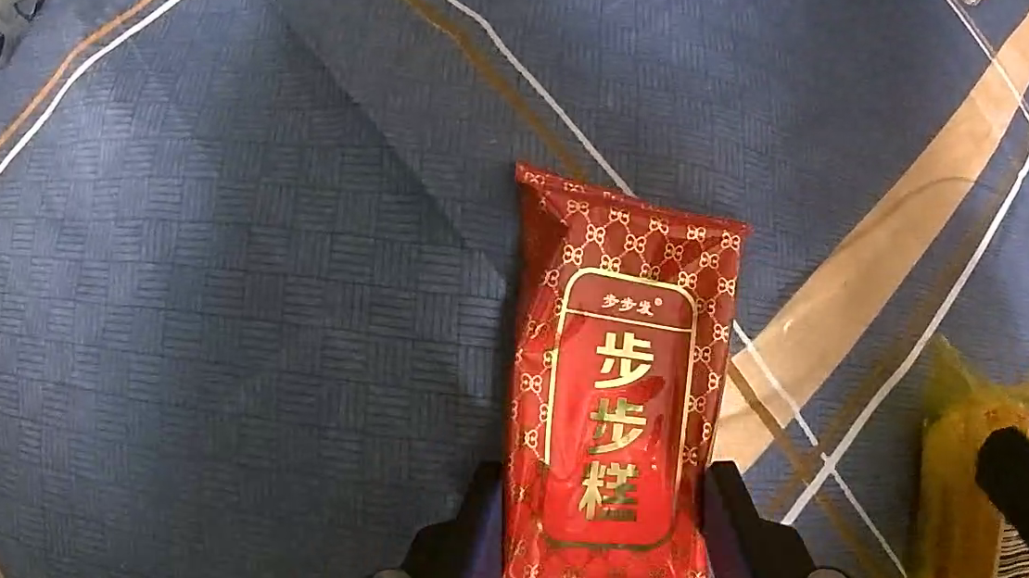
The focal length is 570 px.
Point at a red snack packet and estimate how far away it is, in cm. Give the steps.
Pixel: (627, 286)
Endpoints: (511, 413), (713, 429)
Size in pixels = √((713 - 511)² + (429 - 413)²) = 203 px
True size ≈ 4.4 cm
Depth = focal length · true size / size in pixels = 570 · 4.4 / 203 = 12.4 cm
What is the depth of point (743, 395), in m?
0.152
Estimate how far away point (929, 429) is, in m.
0.164
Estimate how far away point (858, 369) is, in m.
0.164
